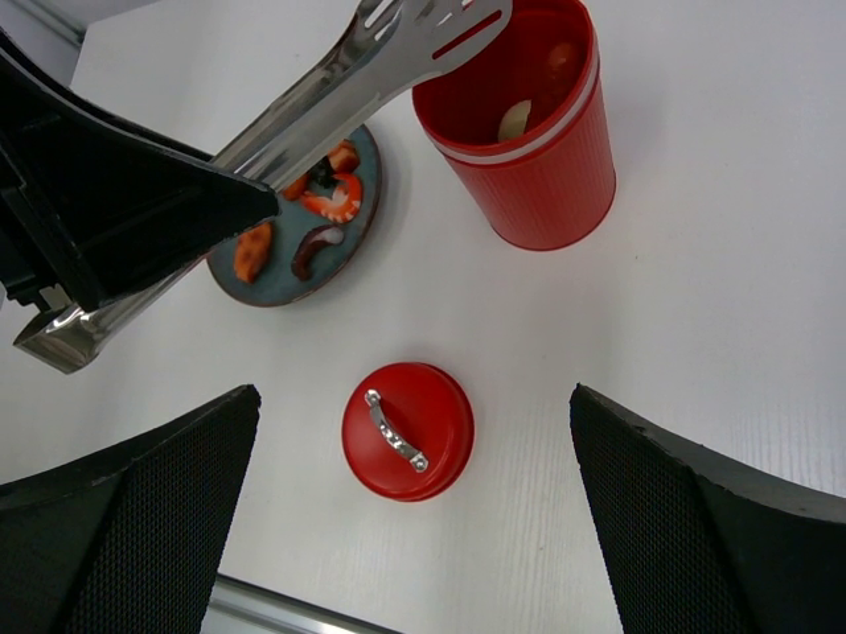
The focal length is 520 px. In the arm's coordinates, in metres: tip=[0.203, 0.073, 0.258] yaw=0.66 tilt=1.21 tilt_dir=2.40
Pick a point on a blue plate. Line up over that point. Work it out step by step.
Blue plate: pixel (278, 287)
Spot straight below the gripper: (558, 445)
Gap right in the image ~ -0.244 m
Gap up in the image ~ 0.150 m
Image right, in the arm's axes = (cos(yaw), sin(yaw)) = (cos(0.66), sin(0.66)) = (0.790, 0.613)
Image up, in the arm's axes = (-sin(yaw), cos(yaw)) = (-0.613, 0.790)
Move = gap right * image right + gap up * image up = -0.244 * (0.790, 0.613) + 0.150 * (-0.613, 0.790) = (-0.285, -0.031) m
New position = tip + move = (0.203, 0.073) + (-0.285, -0.031) = (-0.082, 0.042) m
Distance to move = sqrt((-0.285)**2 + (-0.031)**2) = 0.287 m
Already lined up (within 0.02 m)? 0.287 >= 0.02, so no
